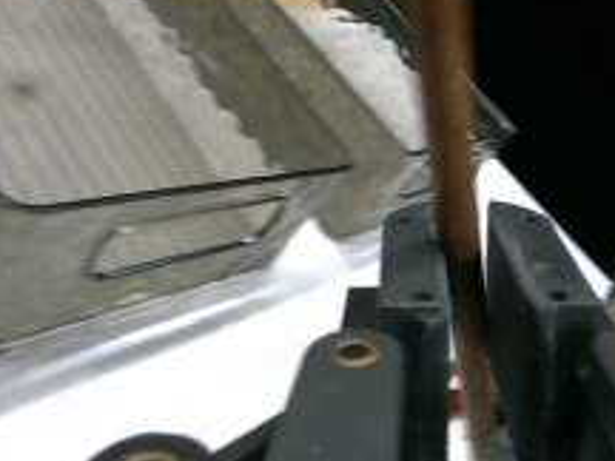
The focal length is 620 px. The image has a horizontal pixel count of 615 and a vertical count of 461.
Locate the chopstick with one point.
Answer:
(434, 41)

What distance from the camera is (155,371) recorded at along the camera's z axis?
0.256 m

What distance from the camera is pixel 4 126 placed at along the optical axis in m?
0.298

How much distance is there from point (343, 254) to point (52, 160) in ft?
0.513

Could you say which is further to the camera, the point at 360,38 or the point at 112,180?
the point at 360,38

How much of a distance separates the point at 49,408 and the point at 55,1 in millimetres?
252

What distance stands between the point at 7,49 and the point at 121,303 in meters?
0.159

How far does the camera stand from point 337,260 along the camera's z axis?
35.7 cm

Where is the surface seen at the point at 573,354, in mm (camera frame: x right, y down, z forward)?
(32, 15, 70)

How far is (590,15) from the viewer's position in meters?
0.999

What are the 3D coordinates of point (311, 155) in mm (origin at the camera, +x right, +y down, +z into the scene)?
(3, -36, 297)

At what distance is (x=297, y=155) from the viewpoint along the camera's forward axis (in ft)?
0.998

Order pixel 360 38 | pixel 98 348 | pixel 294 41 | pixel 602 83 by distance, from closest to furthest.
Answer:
1. pixel 98 348
2. pixel 294 41
3. pixel 360 38
4. pixel 602 83

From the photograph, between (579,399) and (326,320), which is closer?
(579,399)

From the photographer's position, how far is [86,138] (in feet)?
1.048

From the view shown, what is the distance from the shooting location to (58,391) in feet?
0.763

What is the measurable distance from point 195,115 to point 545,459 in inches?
12.10

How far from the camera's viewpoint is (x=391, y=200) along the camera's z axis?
0.365 meters
